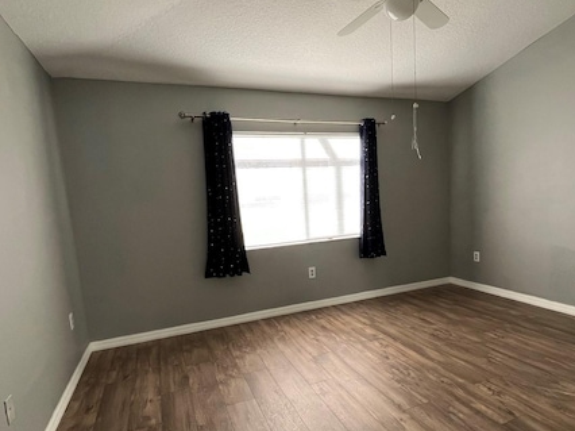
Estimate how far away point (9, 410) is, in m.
1.37
